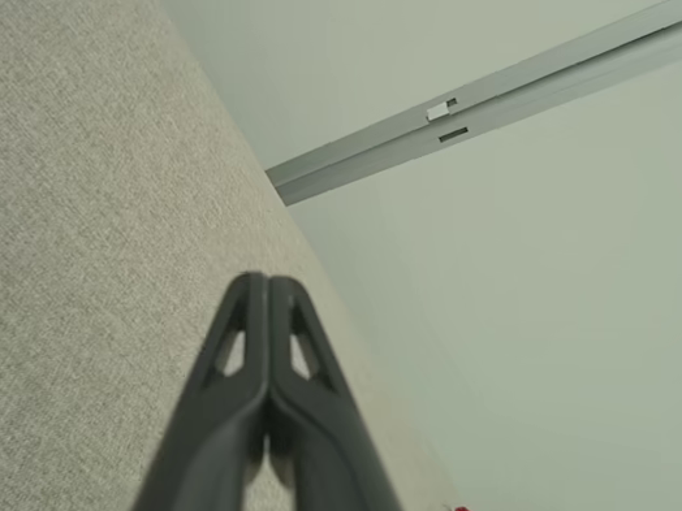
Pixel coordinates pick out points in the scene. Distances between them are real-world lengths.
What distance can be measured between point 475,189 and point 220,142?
0.480 m

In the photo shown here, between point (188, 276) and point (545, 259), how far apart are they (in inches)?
25.61

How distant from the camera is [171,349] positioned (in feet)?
0.805

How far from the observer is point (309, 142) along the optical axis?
0.765 metres

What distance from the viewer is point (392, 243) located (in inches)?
33.09

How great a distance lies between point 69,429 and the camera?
0.184m

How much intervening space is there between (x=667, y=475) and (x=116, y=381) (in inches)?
42.75

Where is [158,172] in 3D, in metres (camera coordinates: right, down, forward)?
(-0.082, -0.038, 0.279)

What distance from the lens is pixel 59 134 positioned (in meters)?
0.219

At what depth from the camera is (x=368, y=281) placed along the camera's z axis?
874 millimetres

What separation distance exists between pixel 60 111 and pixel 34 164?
3.3 cm

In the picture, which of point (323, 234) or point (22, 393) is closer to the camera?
point (22, 393)

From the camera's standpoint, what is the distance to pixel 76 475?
0.182 m

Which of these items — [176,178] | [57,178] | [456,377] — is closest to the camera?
[57,178]

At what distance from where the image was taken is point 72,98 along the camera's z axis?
23.4cm

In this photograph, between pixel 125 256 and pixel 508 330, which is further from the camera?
pixel 508 330

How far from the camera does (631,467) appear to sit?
105.9 centimetres

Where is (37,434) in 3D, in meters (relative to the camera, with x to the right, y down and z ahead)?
(-0.087, 0.052, 0.172)

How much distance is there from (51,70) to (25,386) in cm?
12.2

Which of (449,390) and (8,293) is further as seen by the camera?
(449,390)

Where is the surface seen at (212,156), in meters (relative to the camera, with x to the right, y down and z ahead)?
(-0.070, -0.055, 0.347)

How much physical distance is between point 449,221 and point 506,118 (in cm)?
14.5

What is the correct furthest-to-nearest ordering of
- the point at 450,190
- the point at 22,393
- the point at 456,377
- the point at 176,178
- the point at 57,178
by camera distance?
the point at 456,377 → the point at 450,190 → the point at 176,178 → the point at 57,178 → the point at 22,393
